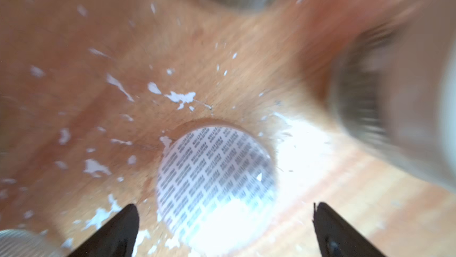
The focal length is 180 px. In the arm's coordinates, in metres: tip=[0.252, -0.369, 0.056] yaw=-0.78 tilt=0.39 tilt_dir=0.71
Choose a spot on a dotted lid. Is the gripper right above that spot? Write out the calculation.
Dotted lid: pixel (214, 178)
Going straight down, the gripper lands at: (222, 186)
Gap right in the image ≈ -0.006 m
Gap up in the image ≈ 0.006 m
Image right, in the arm's axes = (cos(yaw), sin(yaw)) = (cos(-0.78), sin(-0.78)) = (0.711, -0.703)
Image up, in the arm's axes = (-sin(yaw), cos(yaw)) = (0.703, 0.711)
Move = gap right * image right + gap up * image up = -0.006 * (0.711, -0.703) + 0.006 * (0.703, 0.711) = (0.000, 0.008) m
Target = tip + move = (0.252, -0.369) + (0.000, 0.008) = (0.252, -0.361) m
Distance to move = sqrt(0.000^2 + 0.008^2) = 0.008 m
Lined up (within 0.02 m)? 0.008 < 0.02, so yes
